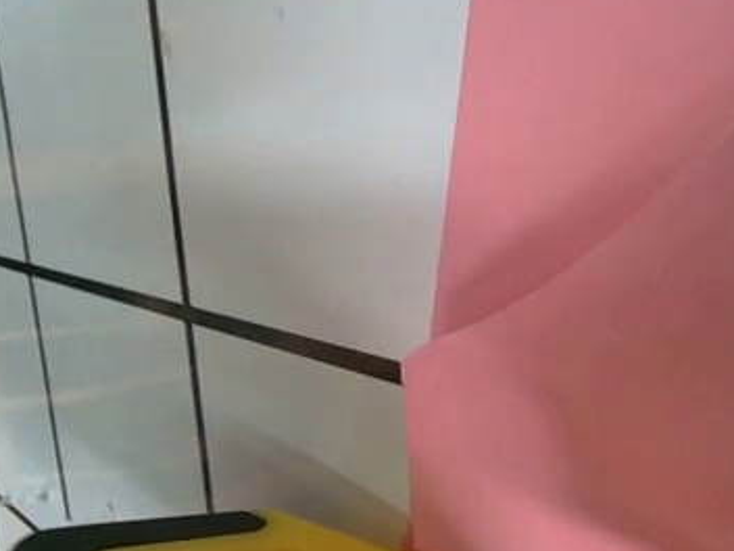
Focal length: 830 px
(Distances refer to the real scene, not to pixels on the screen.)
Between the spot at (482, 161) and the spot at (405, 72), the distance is 1.9 cm.
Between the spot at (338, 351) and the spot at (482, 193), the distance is 4.5 cm.
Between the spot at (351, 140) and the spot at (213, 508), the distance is 10.2 cm.
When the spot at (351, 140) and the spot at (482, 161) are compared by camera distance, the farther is the spot at (351, 140).
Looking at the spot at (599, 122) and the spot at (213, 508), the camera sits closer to the spot at (599, 122).
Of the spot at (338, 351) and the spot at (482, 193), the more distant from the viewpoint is the spot at (338, 351).
